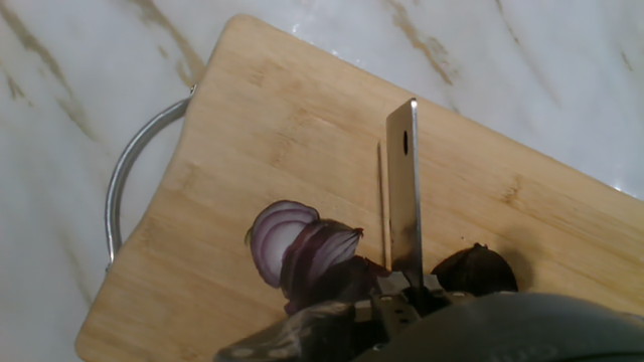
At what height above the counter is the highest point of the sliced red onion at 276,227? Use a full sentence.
The top of the sliced red onion at 276,227 is 3.8 cm above the counter.
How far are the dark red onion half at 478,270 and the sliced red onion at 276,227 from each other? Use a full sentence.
Measured in 3D, the distance from the dark red onion half at 478,270 to the sliced red onion at 276,227 is 11.9 cm.
